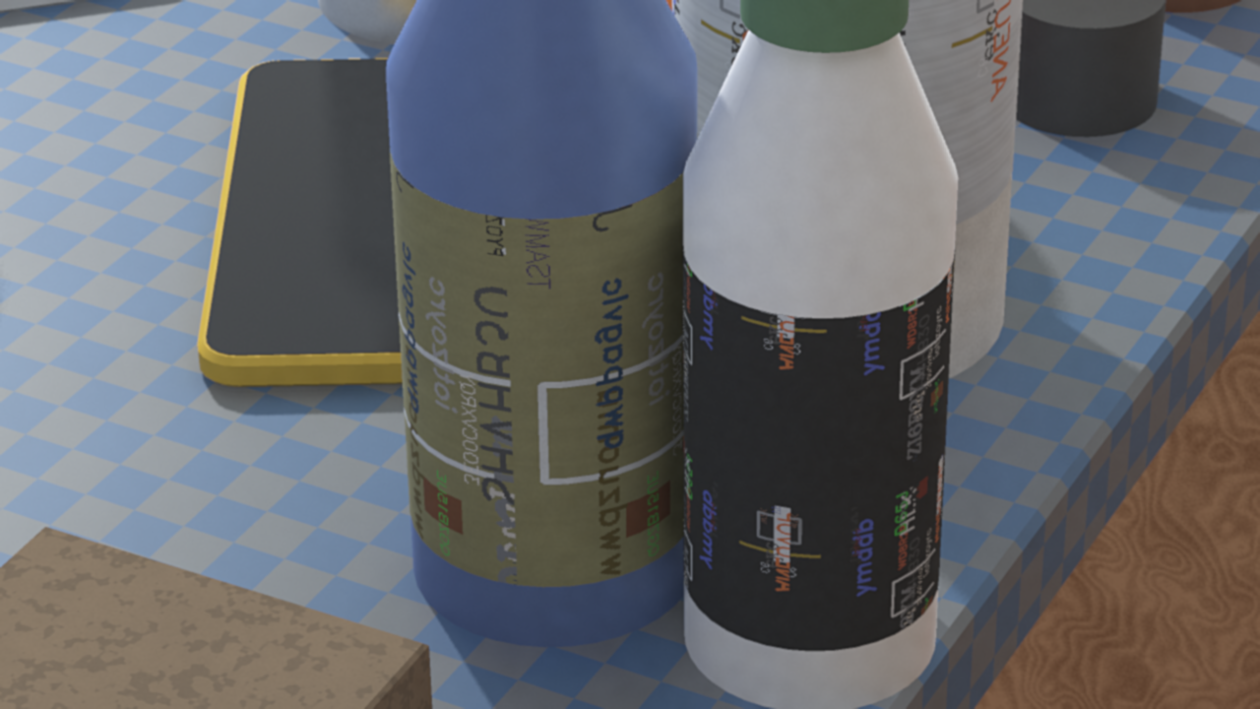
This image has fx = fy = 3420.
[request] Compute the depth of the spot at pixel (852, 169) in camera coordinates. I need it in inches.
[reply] 23.9 inches
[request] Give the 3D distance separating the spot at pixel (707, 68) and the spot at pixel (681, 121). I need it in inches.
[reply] 3.8 inches
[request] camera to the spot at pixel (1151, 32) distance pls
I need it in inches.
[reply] 33.4 inches
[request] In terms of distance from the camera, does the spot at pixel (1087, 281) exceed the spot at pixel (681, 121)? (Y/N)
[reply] Y
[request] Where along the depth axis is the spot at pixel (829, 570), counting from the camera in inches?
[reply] 25.5 inches
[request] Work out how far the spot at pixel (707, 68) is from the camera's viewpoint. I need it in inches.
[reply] 28.8 inches
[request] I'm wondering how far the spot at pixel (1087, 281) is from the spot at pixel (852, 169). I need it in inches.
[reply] 8.1 inches
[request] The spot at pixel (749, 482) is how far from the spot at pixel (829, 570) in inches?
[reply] 0.9 inches
